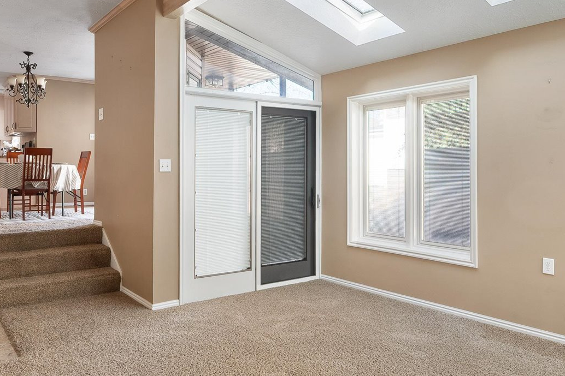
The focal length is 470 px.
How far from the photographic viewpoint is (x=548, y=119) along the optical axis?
143 inches

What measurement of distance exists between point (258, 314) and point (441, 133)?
223 cm

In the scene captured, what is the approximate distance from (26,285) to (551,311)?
404 cm

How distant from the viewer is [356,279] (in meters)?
4.89

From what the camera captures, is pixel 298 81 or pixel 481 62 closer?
pixel 481 62

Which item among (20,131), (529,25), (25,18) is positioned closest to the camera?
(529,25)

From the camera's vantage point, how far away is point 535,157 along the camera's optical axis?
369 centimetres

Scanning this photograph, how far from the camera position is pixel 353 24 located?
14.0 feet

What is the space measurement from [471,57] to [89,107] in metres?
6.38

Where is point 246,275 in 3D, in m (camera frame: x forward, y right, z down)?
(4.54, -0.36, 0.83)

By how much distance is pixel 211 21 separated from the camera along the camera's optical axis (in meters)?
4.18

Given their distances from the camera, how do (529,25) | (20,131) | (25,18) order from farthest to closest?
(20,131)
(25,18)
(529,25)

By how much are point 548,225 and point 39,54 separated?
19.5 ft

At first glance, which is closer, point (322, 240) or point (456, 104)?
point (456, 104)

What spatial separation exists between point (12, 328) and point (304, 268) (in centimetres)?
287

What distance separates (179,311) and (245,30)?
261 cm

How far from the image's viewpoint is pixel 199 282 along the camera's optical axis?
4.16 m

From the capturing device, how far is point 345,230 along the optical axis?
495 centimetres

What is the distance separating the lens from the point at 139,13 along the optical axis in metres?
4.00

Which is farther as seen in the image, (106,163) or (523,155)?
(106,163)

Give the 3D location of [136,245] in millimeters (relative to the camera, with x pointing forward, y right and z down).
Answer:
(4084, -1310, 510)

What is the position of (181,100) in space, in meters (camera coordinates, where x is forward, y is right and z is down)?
(3.94, -0.88, -0.76)

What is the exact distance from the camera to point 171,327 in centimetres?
344
